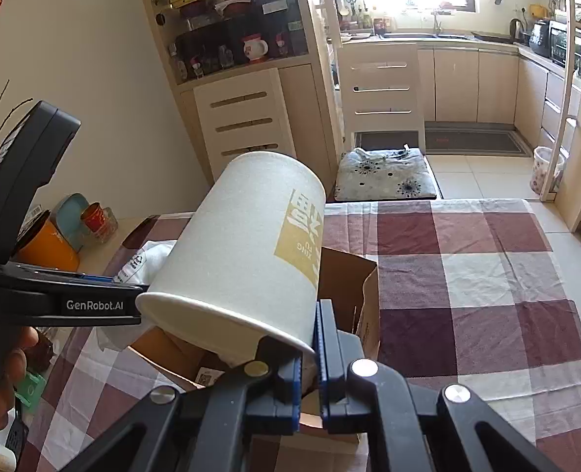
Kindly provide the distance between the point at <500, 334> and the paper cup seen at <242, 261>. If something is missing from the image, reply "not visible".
0.395m
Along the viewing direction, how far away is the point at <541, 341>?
0.292m
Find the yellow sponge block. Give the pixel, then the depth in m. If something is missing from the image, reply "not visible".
not visible
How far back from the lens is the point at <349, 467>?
0.253m
